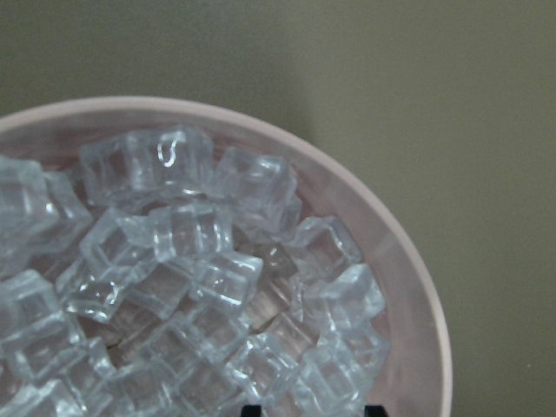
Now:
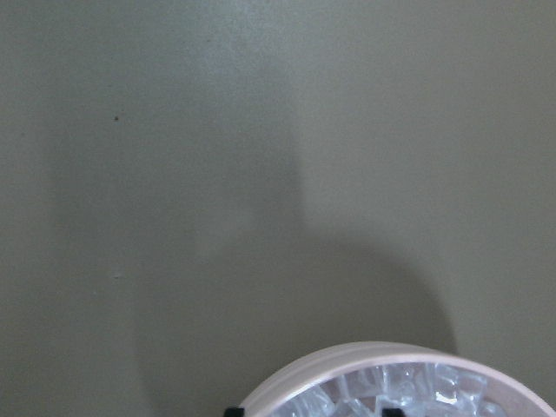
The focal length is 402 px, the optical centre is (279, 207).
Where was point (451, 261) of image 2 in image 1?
[309, 67]
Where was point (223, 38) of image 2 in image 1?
out of view
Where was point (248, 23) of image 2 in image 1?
out of view
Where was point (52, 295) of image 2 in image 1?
out of view
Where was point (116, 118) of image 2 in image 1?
out of view
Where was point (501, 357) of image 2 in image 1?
[381, 188]
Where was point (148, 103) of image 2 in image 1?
out of view
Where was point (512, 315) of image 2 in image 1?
[394, 136]
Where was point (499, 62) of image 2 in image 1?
out of view
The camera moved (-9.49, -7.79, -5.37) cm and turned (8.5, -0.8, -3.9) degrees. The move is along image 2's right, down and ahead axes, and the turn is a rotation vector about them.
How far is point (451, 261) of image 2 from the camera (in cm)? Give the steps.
In image 1: (309, 67)
Lens distortion: small
Without the rotation = (309, 67) rotated by (-8.5, 0.8, 3.9) degrees = (321, 133)
Parallax in x = 321 - 451 = -130 px
Pixels from centre = 321 - 279 = 42 px
Depth = (focal length × move right - pixels from centre × move ahead) / parallax = (402 × (-9.49) - 42 × (-5.37)) / (-130) = (-3814.98 - (-225.54)) / (-130) = -3589.44 / (-130) = 27.6 cm
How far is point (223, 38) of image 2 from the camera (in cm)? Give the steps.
In image 1: out of view, so can't triangulate
Depth by eye ≈ 25.2 cm
